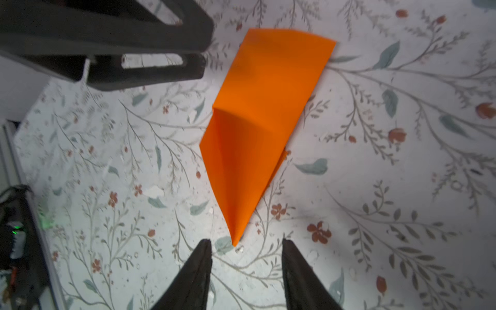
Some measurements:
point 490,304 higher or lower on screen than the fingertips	lower
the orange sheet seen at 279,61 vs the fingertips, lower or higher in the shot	higher
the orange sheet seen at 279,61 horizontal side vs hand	right
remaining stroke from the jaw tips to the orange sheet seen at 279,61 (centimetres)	13.9
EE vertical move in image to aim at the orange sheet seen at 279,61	up
